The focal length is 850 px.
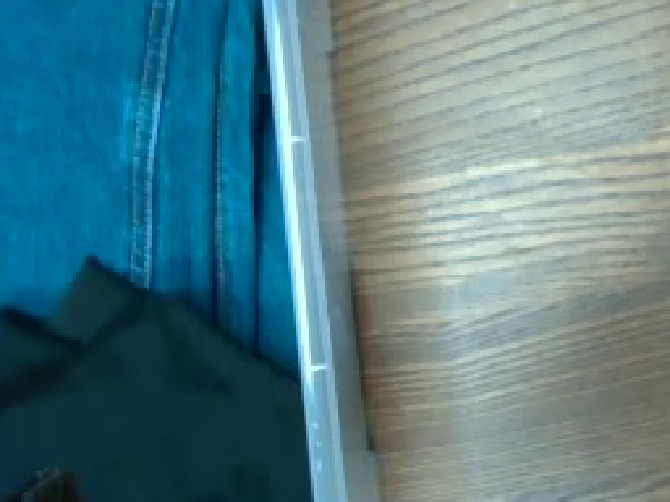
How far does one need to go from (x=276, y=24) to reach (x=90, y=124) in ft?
0.39

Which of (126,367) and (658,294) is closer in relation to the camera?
(126,367)

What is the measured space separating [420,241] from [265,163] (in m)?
0.10

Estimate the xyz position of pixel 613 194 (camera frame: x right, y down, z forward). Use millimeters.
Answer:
(137, -28, 403)

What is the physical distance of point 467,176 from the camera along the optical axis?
422 millimetres

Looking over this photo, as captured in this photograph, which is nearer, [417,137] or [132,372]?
[132,372]

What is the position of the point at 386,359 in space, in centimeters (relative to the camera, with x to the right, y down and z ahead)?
(2.7, 5.5, 43.5)

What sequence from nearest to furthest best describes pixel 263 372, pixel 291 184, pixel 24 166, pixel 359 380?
pixel 291 184, pixel 263 372, pixel 24 166, pixel 359 380

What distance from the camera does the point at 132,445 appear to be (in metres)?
0.34

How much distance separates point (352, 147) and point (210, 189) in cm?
9.3

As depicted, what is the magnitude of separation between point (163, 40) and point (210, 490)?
0.19 m

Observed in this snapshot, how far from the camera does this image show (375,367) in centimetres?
43.6

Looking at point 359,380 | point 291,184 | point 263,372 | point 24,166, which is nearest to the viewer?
point 291,184

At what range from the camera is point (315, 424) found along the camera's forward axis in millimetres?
304

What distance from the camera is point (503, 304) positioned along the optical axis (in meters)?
0.42

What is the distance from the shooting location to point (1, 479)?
351mm

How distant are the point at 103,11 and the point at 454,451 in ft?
0.86

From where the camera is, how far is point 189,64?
1.226ft

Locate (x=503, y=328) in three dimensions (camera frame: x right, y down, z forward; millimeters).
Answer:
(85, 38, 419)

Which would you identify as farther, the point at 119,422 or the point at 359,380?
the point at 359,380

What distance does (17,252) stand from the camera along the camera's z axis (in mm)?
398

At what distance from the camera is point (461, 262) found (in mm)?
424

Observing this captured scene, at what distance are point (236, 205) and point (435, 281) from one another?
11.2cm
